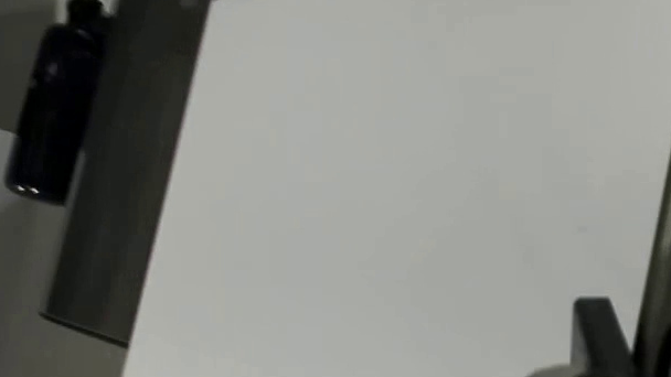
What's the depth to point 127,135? approximately 85.2 centimetres
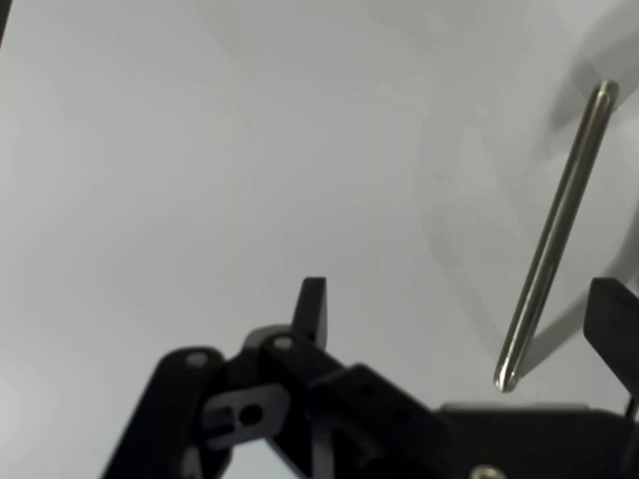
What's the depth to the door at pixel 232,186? approximately 24.7 centimetres
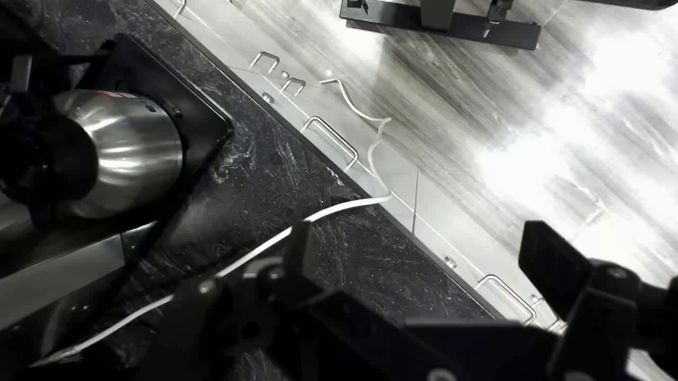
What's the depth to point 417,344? approximately 7.8 centimetres
